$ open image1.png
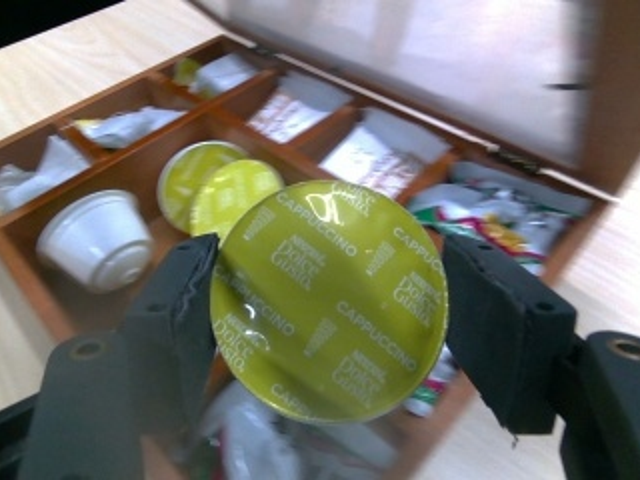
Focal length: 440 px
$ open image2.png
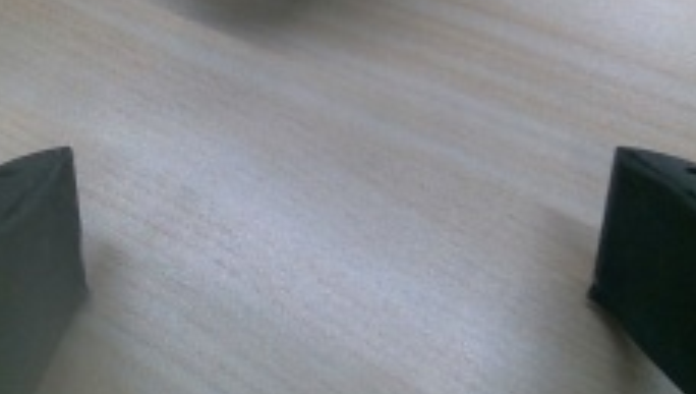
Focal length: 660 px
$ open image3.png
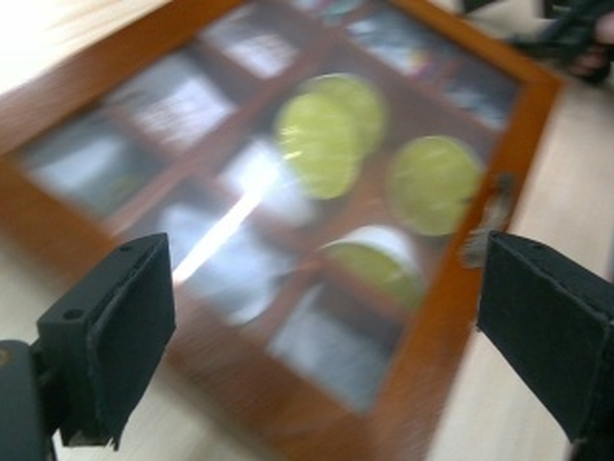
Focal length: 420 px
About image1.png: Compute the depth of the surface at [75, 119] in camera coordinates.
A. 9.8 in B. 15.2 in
A
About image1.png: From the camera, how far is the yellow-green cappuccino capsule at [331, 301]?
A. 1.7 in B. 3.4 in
B
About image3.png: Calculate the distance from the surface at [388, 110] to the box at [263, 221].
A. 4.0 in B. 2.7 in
A
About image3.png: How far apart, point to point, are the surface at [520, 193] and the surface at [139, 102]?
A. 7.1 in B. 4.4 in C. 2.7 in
A
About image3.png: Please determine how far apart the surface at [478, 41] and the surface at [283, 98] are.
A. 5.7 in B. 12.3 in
A
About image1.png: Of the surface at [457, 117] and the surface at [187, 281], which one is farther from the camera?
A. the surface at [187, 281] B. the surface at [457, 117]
B
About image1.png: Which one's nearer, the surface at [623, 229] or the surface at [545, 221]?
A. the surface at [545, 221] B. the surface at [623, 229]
A
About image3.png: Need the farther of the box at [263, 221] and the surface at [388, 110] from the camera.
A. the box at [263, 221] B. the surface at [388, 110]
B
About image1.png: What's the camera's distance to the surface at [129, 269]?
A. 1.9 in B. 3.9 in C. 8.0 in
C
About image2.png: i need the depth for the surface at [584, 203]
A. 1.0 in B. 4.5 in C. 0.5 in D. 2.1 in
B
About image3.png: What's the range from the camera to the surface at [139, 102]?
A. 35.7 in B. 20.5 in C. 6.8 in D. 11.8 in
C
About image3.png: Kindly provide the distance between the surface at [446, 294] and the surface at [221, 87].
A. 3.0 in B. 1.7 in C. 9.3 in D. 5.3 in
D
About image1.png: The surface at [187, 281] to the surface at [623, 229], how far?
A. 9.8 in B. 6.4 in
A
